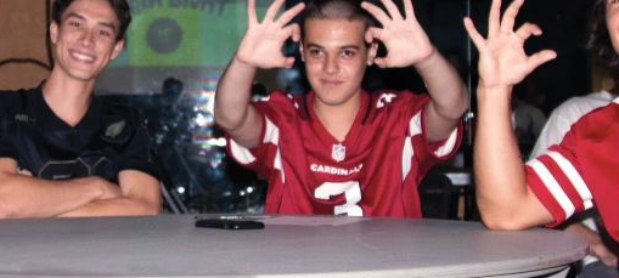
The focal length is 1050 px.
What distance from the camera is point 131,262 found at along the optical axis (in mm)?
1386

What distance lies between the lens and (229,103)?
2.52m

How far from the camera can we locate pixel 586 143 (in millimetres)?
2035

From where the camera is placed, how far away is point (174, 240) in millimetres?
1710

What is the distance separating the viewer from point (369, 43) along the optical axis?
106 inches

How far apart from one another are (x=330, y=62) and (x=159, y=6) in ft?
12.7

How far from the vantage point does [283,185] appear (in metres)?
2.65

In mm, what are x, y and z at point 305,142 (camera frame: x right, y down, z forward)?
(-9, 10, 2634)

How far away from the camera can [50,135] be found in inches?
105

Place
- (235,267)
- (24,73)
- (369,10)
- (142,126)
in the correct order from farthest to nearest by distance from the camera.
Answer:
(24,73)
(142,126)
(369,10)
(235,267)

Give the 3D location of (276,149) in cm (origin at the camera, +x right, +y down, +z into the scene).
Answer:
(-8, 3, 267)

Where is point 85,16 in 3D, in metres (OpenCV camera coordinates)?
(-0.59, -0.32, 2.79)

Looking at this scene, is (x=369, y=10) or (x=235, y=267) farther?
(x=369, y=10)

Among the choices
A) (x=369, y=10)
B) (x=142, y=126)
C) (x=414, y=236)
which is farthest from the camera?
(x=142, y=126)

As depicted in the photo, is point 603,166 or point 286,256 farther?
point 603,166

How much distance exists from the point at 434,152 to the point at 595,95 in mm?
697

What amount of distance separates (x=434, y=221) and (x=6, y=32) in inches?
159

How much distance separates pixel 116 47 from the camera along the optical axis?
9.40 ft

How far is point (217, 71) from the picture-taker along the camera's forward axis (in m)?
6.31

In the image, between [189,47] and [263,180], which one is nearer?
[263,180]

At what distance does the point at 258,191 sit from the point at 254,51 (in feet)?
2.06

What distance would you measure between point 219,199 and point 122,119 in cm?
364

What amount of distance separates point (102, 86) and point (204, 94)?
0.61 m
